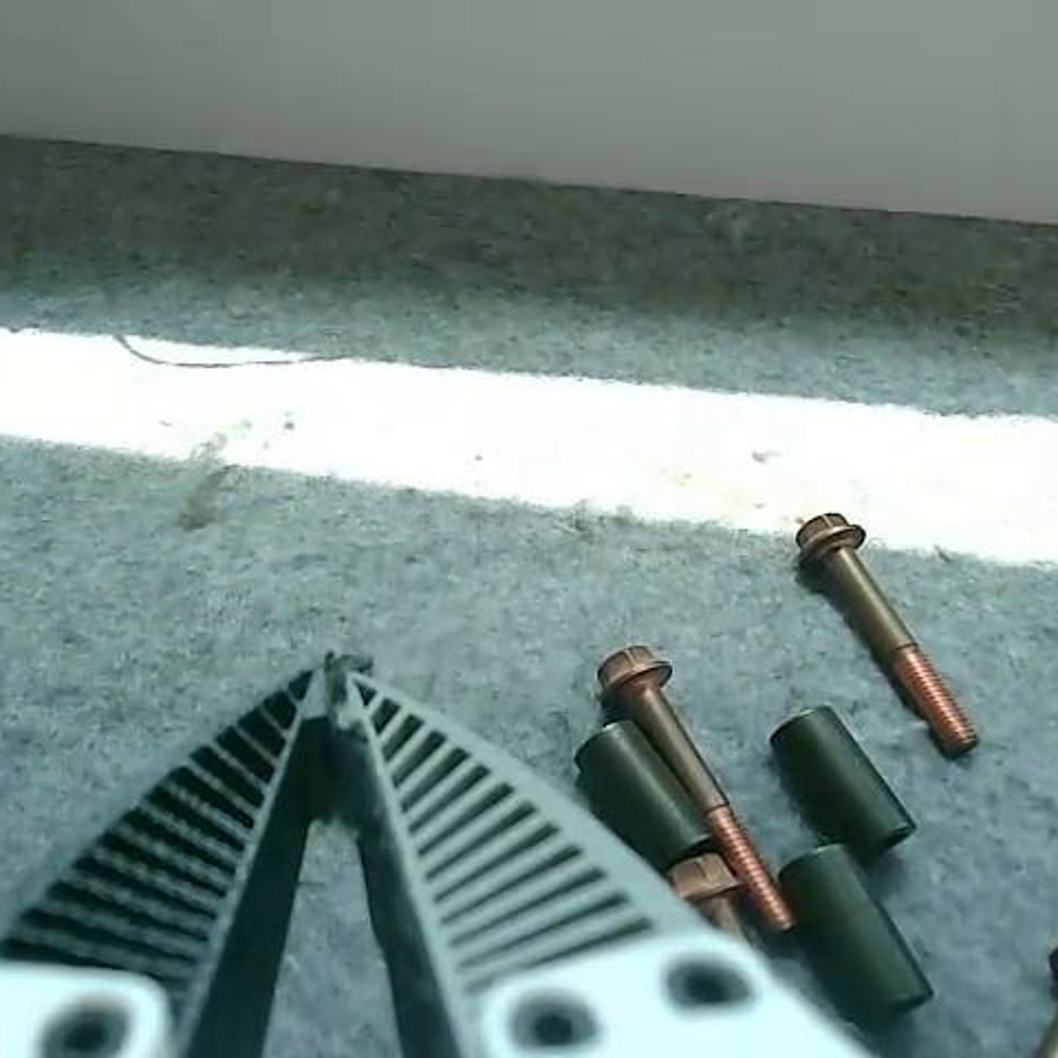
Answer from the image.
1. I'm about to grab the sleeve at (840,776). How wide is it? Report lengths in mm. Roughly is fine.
20 mm
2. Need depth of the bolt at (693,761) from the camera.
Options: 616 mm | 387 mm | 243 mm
243 mm
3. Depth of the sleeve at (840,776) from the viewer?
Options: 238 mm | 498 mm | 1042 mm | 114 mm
238 mm
